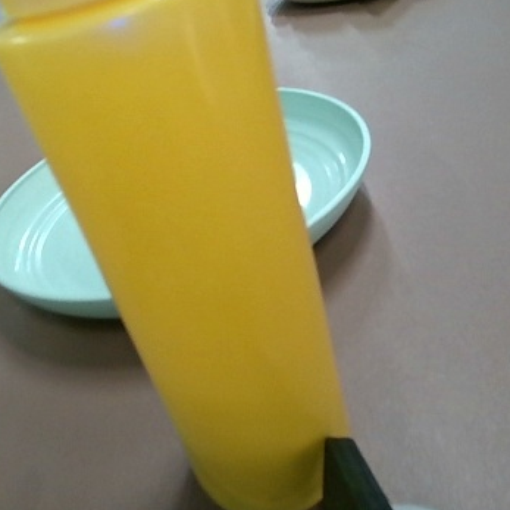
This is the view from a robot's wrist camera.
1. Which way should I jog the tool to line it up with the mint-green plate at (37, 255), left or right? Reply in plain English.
Horizontally, the mint-green plate at (37, 255) is offset from the gripper to the left.
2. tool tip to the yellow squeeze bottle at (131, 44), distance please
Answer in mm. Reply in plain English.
Distance from the claw tips to the yellow squeeze bottle at (131, 44) is estimated at 121 mm.
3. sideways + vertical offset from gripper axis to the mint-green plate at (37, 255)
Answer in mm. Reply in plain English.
The alignment correction needed for the mint-green plate at (37, 255) in the end effector's frame is 69 mm left and 39 mm up.
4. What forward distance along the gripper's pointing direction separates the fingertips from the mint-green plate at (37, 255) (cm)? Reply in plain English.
The axial distance from the jaws to the mint-green plate at (37, 255) is 12.8 cm.
